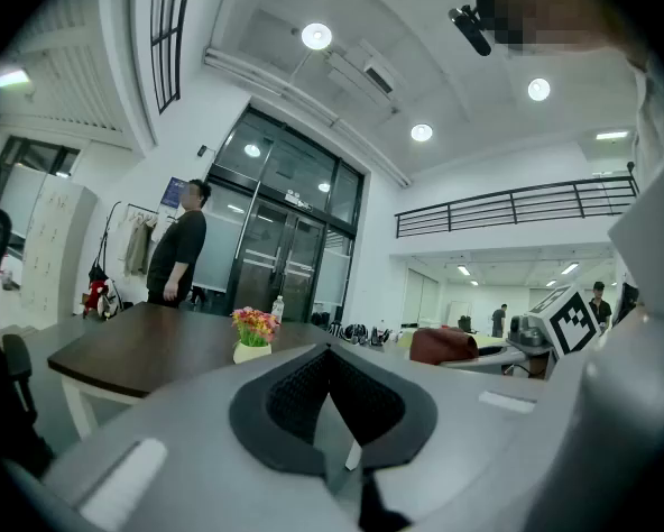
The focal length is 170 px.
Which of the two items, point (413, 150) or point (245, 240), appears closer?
point (245, 240)

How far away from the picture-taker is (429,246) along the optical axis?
12.670ft

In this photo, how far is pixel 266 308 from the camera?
297.9 cm

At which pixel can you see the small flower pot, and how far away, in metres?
(252, 352), 0.477 metres

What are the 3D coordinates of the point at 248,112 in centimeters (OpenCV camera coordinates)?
(-177.9, -325.7, 262.3)

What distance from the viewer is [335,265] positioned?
12.915 ft

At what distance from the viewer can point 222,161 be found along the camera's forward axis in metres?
2.46

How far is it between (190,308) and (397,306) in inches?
197.91

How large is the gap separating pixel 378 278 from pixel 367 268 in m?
0.51

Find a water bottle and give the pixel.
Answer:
[276, 309]

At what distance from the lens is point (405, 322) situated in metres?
5.27

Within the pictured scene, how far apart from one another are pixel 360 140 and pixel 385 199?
5.674 ft

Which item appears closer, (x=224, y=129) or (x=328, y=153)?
(x=224, y=129)

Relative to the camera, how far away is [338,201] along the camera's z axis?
4.04m

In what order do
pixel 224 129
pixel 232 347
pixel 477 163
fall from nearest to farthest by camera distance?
1. pixel 232 347
2. pixel 224 129
3. pixel 477 163

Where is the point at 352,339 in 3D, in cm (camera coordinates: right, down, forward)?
(42.9, 152.6, 335.6)

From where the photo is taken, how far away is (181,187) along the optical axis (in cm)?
184.3

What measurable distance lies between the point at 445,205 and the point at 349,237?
2.61 m

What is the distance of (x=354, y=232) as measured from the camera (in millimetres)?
4172
